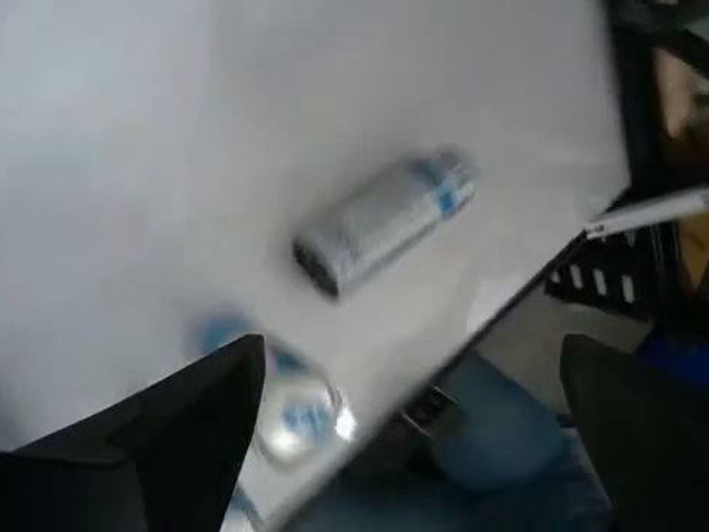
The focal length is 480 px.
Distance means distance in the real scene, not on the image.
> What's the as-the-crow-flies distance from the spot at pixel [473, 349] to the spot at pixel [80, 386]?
About 36.5 centimetres, straight-line.
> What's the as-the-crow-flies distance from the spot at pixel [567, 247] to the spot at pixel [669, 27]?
About 25.2 centimetres, straight-line.
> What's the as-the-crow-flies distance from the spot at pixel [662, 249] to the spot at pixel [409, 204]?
About 46.0 centimetres, straight-line.
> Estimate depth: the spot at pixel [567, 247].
56.8 centimetres, roughly.
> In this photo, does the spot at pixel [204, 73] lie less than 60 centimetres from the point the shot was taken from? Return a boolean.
true
